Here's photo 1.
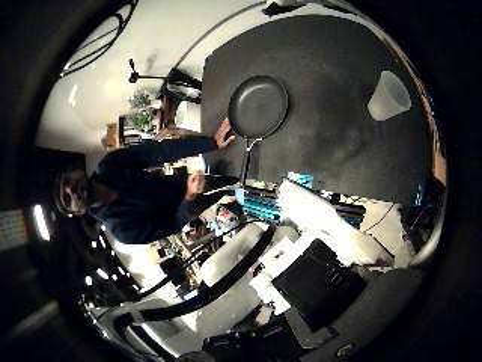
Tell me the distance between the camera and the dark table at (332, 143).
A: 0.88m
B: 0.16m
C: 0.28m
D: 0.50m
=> C
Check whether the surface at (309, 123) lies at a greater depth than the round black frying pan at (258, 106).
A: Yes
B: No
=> B
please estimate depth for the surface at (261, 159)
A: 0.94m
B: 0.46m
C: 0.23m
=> B
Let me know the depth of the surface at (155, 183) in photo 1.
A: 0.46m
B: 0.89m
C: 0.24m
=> A
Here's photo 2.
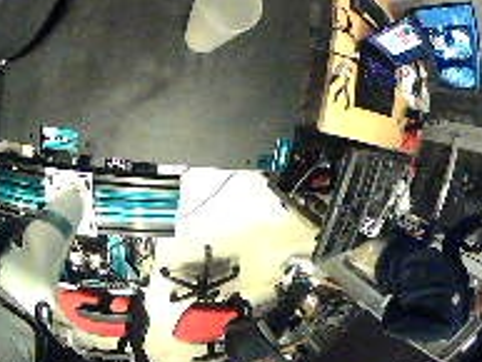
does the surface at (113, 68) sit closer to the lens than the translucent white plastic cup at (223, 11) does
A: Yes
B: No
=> B
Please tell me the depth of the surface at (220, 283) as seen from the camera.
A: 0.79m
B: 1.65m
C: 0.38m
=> B
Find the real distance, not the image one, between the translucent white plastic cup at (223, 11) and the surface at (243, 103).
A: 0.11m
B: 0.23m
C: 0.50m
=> B
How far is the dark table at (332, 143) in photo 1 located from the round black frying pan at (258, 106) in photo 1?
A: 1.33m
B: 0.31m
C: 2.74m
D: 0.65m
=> B
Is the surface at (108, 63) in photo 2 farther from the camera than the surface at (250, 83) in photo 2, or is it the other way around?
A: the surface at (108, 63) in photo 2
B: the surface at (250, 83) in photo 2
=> B
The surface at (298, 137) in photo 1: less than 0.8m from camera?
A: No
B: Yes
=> B
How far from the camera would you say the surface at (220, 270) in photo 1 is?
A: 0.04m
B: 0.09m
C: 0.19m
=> C
